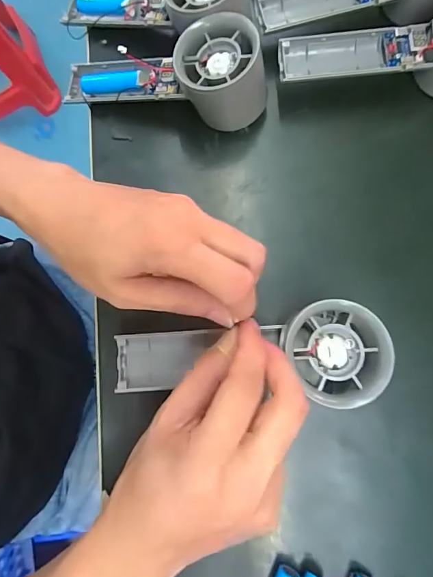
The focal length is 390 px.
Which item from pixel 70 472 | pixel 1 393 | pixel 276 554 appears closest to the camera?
pixel 276 554

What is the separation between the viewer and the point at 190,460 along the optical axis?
0.598 feet

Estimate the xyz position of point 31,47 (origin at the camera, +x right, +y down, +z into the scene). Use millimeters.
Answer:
(-509, -667, 986)

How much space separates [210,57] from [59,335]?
0.312m

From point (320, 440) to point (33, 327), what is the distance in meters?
0.285

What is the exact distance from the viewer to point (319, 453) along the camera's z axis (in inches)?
11.08

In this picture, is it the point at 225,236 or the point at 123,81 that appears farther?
the point at 123,81

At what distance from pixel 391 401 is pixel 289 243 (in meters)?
0.129

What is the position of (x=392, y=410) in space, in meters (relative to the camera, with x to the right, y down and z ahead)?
(0.120, 0.080, 0.282)

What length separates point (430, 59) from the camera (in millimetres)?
256

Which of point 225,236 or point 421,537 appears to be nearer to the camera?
point 225,236

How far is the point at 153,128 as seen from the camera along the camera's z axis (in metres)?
0.297

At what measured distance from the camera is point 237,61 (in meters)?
0.243

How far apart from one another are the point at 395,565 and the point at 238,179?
10.64 inches

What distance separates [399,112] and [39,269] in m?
0.388

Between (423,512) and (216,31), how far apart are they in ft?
1.111

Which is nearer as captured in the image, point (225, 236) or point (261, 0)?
point (225, 236)

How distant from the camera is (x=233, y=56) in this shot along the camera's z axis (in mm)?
245

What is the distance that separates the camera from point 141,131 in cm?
29.6

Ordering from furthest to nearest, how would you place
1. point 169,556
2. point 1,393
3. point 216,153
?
1. point 1,393
2. point 216,153
3. point 169,556

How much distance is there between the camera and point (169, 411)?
0.212m

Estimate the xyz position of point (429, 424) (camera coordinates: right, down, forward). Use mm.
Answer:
(142, 88, 277)

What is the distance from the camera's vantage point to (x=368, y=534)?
265 millimetres
